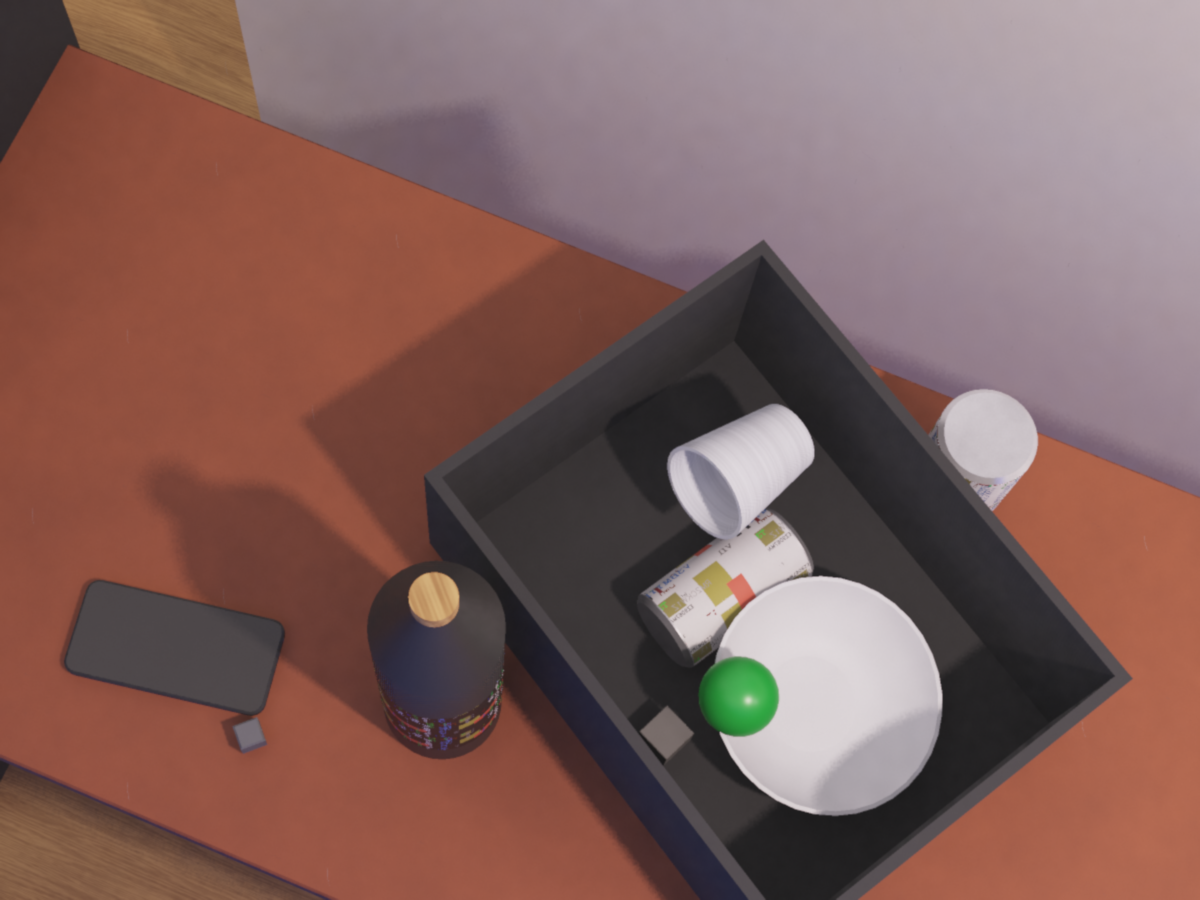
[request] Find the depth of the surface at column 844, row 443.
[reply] Approximately 1.54 meters.
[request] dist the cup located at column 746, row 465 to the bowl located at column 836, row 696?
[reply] Approximately 0.21 meters.
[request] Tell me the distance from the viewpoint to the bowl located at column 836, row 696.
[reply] Approximately 1.52 meters.
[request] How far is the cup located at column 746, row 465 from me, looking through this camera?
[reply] Approximately 1.43 meters.
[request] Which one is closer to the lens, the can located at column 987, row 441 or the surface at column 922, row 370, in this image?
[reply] The can located at column 987, row 441.
